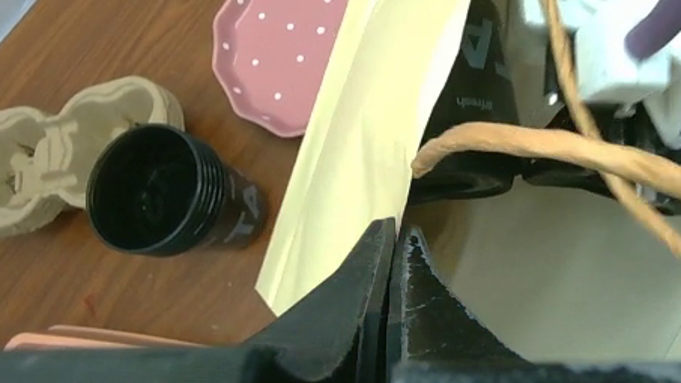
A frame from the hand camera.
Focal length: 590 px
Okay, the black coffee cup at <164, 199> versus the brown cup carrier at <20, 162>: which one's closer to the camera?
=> The nearer one is the black coffee cup.
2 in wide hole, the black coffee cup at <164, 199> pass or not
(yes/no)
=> No
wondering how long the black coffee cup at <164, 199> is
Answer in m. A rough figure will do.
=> I'd say 0.12 m.
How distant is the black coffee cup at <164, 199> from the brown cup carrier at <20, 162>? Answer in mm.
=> Close to 191 mm.
